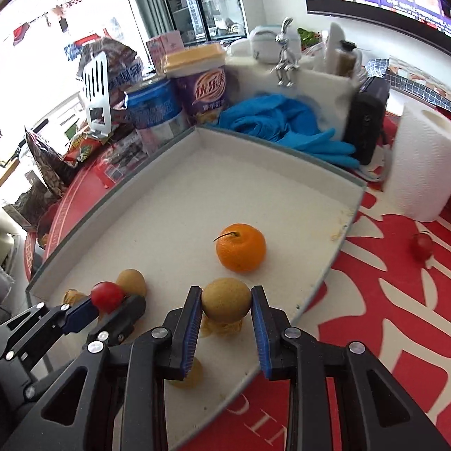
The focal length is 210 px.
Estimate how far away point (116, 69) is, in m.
0.259
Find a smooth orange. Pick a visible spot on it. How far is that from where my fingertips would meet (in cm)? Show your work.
Where the fingertips would meet: at (227, 296), depth ≈ 12.9 cm
Smooth orange: at (240, 245), depth ≈ 14.0 cm
Ahead = object depth − fingertip depth = 14.0 − 12.9 = 1.1 cm
Right of the fingertips ≈ 0.8 cm
Down from the fingertips ≈ -3.1 cm
Straight-line distance = √(ahead² + right² + down²) = √(1.1² + 0.8² + (-3.1)²) = 3.4 cm
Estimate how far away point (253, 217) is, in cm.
18.8
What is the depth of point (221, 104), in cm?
23.5
